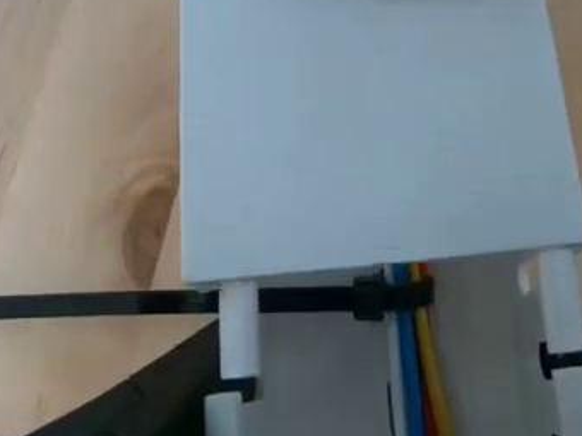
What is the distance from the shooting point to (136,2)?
0.13m

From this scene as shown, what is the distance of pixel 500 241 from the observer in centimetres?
7.1

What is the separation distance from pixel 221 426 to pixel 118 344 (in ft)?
0.17

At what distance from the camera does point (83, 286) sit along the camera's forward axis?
0.12 meters

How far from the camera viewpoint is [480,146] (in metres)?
0.07

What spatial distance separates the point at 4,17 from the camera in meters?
0.14

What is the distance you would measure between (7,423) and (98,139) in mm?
62

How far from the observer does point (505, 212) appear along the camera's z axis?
72 millimetres

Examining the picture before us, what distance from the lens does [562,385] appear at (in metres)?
0.07

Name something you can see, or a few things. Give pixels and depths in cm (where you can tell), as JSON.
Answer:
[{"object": "black ziptie", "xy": [2, 306], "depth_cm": 12.5}, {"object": "cables", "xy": [409, 418]}]

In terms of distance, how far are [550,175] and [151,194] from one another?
82 mm

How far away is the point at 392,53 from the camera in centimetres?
7.9

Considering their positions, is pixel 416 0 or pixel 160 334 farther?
pixel 160 334

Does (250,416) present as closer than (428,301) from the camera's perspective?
Yes

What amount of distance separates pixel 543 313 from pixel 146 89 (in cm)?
9.6

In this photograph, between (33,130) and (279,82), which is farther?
(33,130)

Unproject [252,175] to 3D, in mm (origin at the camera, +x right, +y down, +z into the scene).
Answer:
(-5, -6, 77)

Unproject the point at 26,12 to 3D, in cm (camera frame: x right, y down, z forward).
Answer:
(-6.2, -4.9, 14.0)
